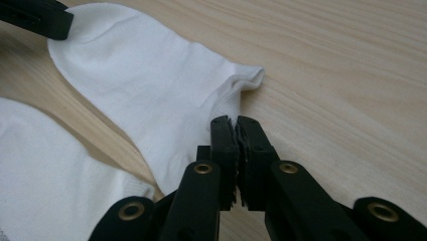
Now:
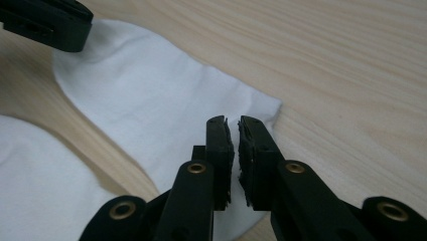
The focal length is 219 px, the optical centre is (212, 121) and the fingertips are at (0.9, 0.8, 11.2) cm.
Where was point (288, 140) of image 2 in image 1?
[270, 109]
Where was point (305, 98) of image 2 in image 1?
[287, 70]
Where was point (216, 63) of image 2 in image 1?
[202, 41]
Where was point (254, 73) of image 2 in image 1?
[238, 49]
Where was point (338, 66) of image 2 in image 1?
[320, 39]
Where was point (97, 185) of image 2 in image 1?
[86, 155]
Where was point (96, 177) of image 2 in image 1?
[85, 148]
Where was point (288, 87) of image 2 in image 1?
[270, 61]
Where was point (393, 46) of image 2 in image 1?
[374, 18]
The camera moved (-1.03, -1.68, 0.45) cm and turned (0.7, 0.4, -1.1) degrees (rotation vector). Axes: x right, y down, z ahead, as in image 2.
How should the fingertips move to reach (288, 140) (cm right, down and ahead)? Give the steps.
In image 1: (270, 109)
Lens distortion: small
With the camera's turn undone = (270, 109) rotated by (-0.7, -0.4, 1.1) degrees = (269, 113)
Parallax in y = 113 − 140 = -27 px
Pixels from centre = 113 − 121 = -8 px
Depth = (focal length × move down − pixels from centre × move ahead) / parallax = (219 × (-1.68) − (-8) × 0.45) / (-27) = (-367.92 − (-3.6)) / (-27) = -364.32 / (-27) = 13.5 cm
Right of the camera = (x − centre x) × depth / focal length = (288 − 212) × 13.5 / 219 = 4.7 cm
Down from the camera = (y − centre y) × depth / focal length = (140 − 121) × 13.5 / 219 = 1.2 cm
From the fingertips = (right, down, depth) − fingertips = (4.7, 1.2, 13.5) − (0.9, 0.8, 11.2) = (3.8, 0.4, 2.3) cm
Between the fingers? no
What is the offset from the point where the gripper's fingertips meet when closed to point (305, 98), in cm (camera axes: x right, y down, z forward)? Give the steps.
In image 1: (287, 70)
Lens distortion: small
With the camera's turn undone = (287, 70) rotated by (-0.7, -0.4, 1.1) degrees = (286, 74)
Parallax in y = 74 − 98 = -24 px
Pixels from centre = 74 − 121 = -47 px
Depth = (focal length × move down − pixels from centre × move ahead) / parallax = (219 × (-1.68) − (-47) × 0.45) / (-24) = (-367.92 − (-21.15)) / (-24) = -346.77 / (-24) = 14.4 cm
Right of the camera = (x − centre x) × depth / focal length = (305 − 212) × 14.4 / 219 = 6.1 cm
Down from the camera = (y − centre y) × depth / focal length = (98 − 121) × 14.4 / 219 = -1.5 cm
From the fingertips = (right, down, depth) − fingertips = (6.1, -1.5, 14.4) − (0.9, 0.8, 11.2) = (5.2, -2.3, 3.2) cm
Between the fingers? no
